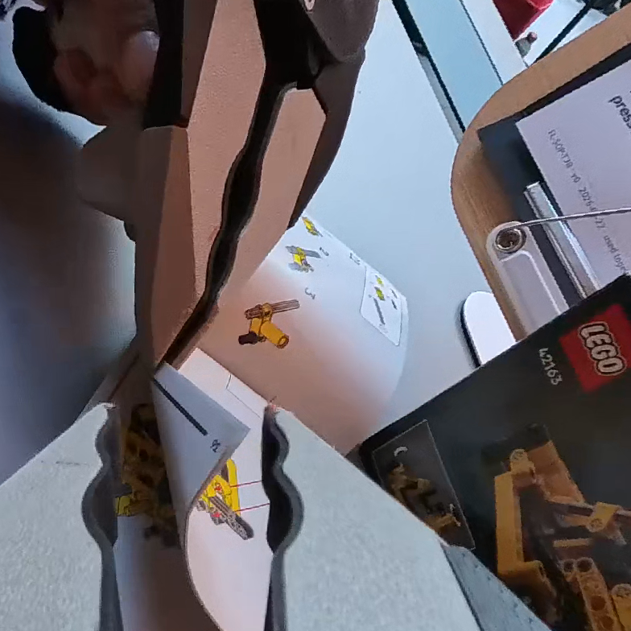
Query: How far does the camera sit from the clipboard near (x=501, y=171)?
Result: 0.33 m
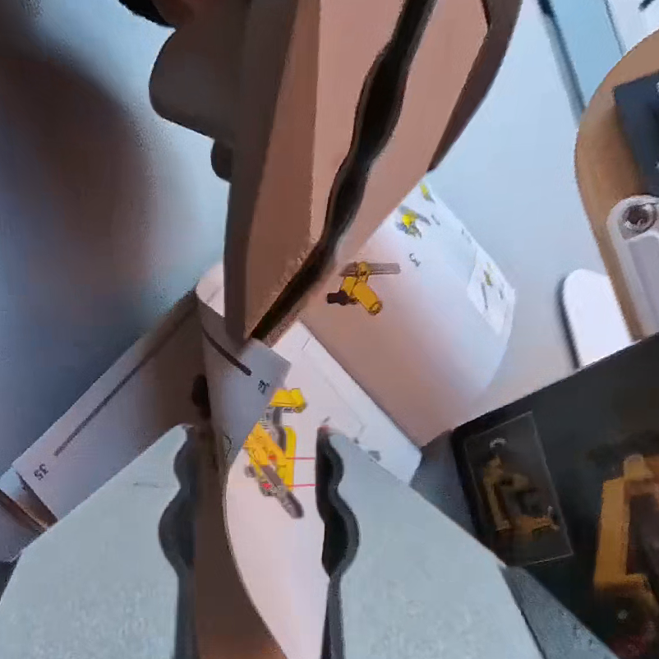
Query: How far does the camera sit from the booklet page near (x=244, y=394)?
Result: 0.15 m
